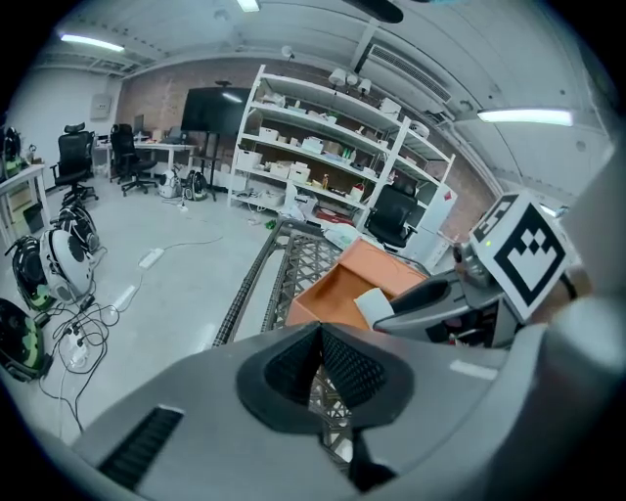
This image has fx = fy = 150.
The distance between the lens and the spot at pixel column 366, row 183 is 2.24m.
The distance between the lens and the box at column 342, row 289 is 0.26m.
The distance between the lens and the spot at pixel column 277, row 182 is 2.31m.
The distance between the lens and the white cylinder at column 374, row 303 is 0.16m.
